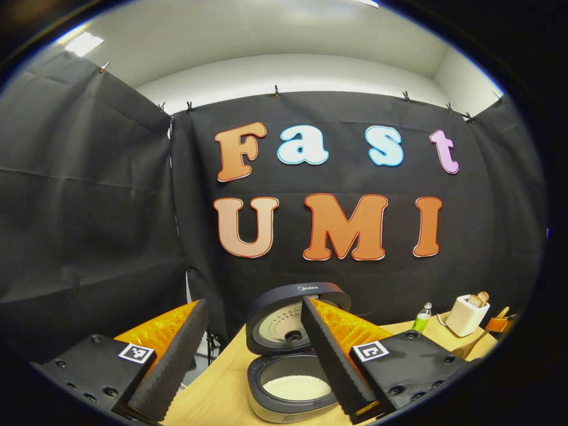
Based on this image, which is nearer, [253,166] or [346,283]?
[346,283]

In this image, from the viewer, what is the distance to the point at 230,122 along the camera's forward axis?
3.029 feet

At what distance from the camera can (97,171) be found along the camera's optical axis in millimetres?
449

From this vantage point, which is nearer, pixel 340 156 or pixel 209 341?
pixel 340 156

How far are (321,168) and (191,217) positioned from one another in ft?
2.27

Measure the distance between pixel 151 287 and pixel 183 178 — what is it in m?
0.66

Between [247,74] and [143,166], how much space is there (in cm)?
91.2

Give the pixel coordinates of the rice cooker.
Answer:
(294, 364)

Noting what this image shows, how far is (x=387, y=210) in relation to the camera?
0.76 m

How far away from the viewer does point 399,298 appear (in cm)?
72.0

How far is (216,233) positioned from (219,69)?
50.60 inches

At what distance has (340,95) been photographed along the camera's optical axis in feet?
2.71

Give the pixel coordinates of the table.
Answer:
(219, 401)

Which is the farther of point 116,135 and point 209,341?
point 209,341

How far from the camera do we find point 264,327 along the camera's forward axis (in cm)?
33.0

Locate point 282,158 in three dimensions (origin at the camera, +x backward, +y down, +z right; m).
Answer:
(-0.862, -0.278, -0.003)

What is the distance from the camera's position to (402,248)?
0.74m

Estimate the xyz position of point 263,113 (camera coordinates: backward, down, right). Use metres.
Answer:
(-0.893, -0.583, -0.087)

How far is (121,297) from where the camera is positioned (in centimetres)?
46.0
